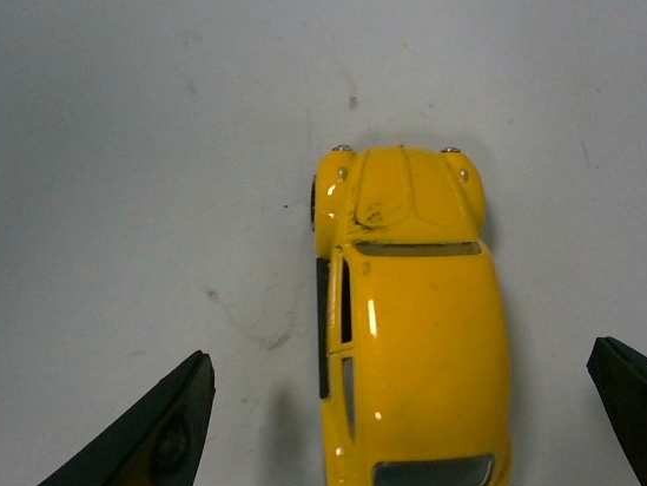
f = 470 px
[request] i need the depth for point (176, 94)
[reply] 157 mm
[request] I wonder if point (202, 432) is further away from the camera than point (73, 335). True or false?
[reply] False
[request] What's the straight distance from point (150, 283) over to the beetle toy @ (414, 339)?
[reply] 83 mm
[request] the depth at point (150, 283)?
[reply] 138 mm
